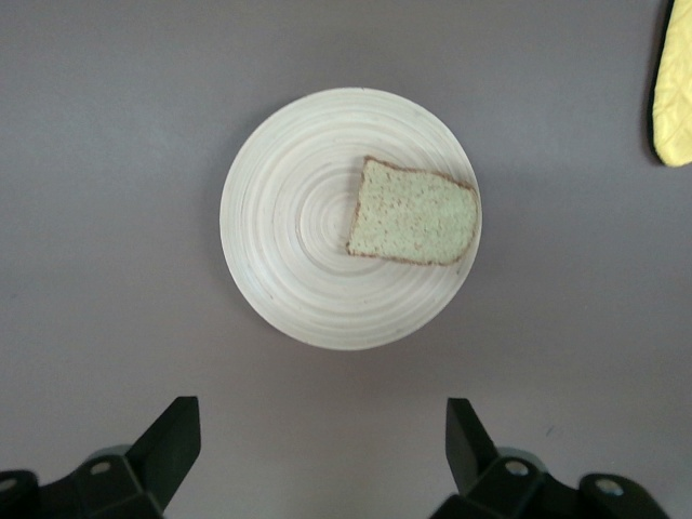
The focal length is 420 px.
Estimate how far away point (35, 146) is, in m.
0.449
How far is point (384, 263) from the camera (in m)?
0.529
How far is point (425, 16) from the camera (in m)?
0.477
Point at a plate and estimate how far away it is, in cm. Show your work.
Location: (289, 195)
Endpoints: (337, 88), (362, 348)
Apparent span = √((362 - 337)² + (348 - 88)²) = 261 px
True span ≈ 31.2 cm
Distance from the camera = focal length · true span / apparent span = 420 · 31.2 / 261 = 50.2 cm
